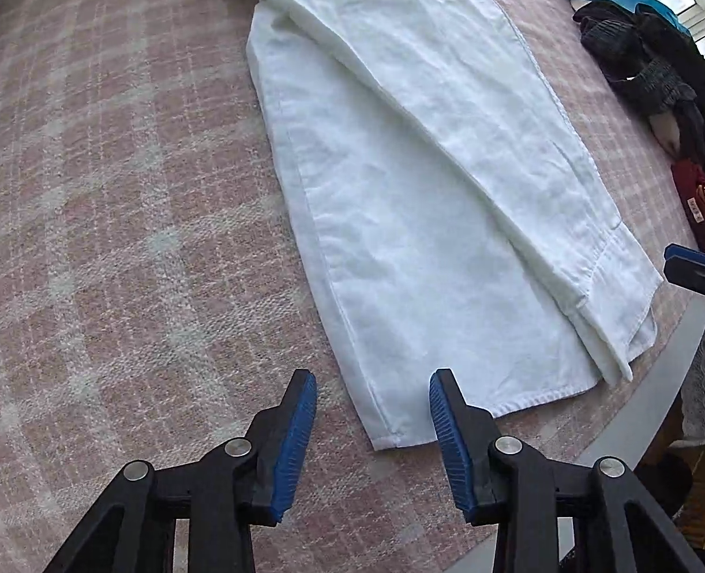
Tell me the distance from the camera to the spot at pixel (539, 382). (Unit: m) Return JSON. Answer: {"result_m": 0.158}
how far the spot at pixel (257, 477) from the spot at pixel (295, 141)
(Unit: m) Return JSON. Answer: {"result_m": 0.124}
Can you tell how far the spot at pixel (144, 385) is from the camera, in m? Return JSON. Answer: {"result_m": 0.107}
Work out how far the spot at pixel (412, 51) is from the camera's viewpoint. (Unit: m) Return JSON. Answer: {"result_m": 0.170}
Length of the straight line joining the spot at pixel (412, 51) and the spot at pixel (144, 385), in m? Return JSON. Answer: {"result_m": 0.211}
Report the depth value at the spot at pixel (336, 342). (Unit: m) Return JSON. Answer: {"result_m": 0.132}
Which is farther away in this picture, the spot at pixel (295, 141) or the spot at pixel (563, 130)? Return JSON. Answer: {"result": "spot at pixel (563, 130)"}
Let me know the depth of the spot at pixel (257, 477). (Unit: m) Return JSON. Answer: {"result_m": 0.070}
